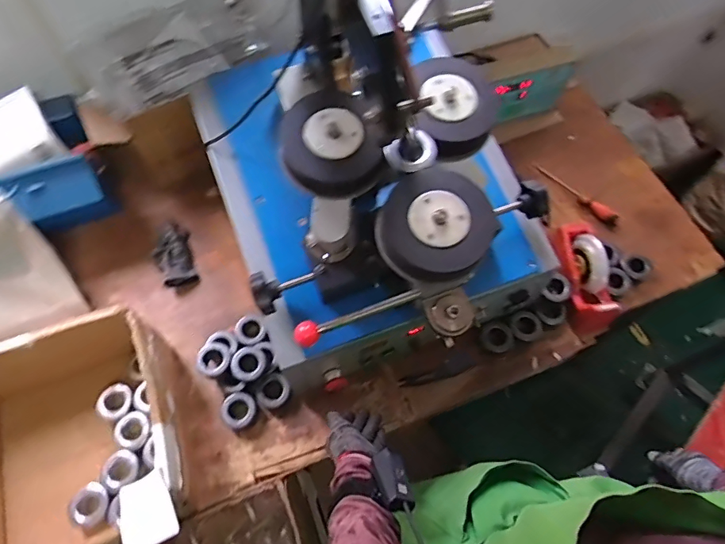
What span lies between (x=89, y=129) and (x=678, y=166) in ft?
5.948

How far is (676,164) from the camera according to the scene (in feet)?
5.482

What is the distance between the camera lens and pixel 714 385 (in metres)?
1.291

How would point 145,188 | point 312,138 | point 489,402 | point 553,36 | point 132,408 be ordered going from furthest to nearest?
1. point 553,36
2. point 489,402
3. point 145,188
4. point 132,408
5. point 312,138

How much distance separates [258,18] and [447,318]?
69.9 cm

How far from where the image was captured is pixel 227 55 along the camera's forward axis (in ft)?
3.124

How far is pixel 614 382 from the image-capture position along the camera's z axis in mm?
1431

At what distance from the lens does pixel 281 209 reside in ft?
2.585

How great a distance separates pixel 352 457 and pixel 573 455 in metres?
1.099

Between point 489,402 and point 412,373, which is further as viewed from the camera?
point 489,402

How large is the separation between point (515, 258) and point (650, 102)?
4.653ft

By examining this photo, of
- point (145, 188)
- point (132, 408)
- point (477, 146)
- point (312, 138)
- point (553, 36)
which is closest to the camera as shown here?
point (312, 138)

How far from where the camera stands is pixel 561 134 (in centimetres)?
114.9

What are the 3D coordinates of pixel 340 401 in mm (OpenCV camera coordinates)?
(-40, 235, 857)

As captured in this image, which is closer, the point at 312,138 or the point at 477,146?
the point at 312,138

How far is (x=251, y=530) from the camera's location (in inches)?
40.55

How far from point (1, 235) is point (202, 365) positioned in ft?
1.379

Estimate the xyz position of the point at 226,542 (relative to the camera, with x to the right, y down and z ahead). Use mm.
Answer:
(-296, 590, 1029)

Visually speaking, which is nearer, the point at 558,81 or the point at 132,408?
the point at 132,408

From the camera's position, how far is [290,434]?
851 mm

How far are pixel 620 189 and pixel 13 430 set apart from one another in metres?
1.351

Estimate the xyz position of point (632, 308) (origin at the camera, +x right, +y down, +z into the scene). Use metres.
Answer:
(0.538, 0.074, 0.941)

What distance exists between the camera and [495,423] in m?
1.459
